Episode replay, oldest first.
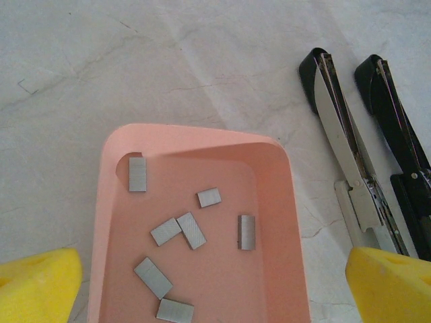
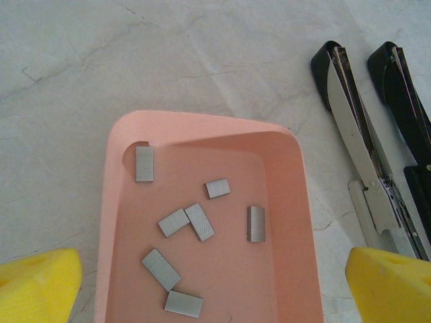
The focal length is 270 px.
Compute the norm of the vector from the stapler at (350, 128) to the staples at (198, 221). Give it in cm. 16.6
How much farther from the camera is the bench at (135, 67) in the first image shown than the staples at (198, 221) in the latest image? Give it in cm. 3.6
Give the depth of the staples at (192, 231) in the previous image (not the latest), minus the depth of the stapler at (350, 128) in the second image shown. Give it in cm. -4.9
